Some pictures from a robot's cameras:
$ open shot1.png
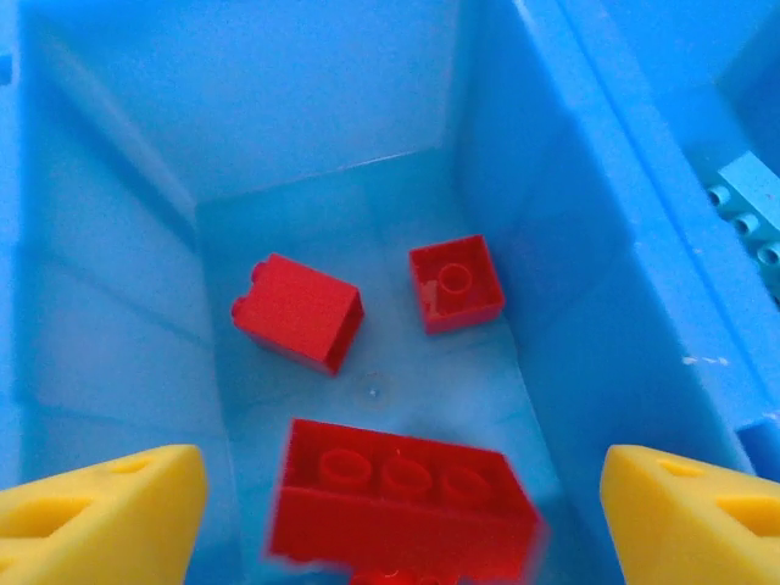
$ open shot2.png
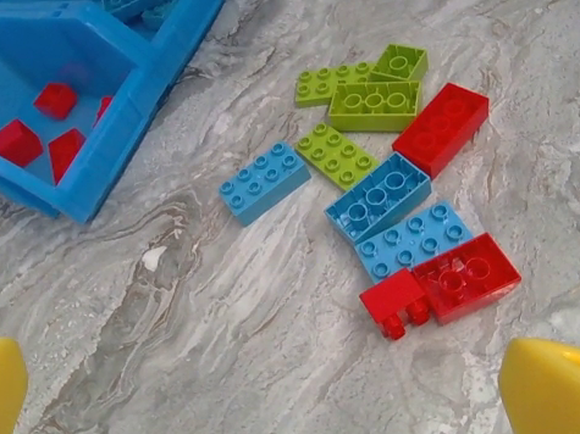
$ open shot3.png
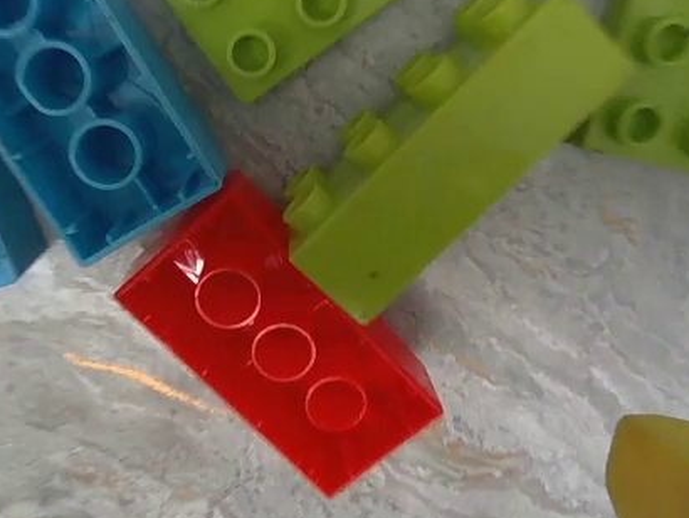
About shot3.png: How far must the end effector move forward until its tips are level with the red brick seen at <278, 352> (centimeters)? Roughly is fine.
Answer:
4 cm
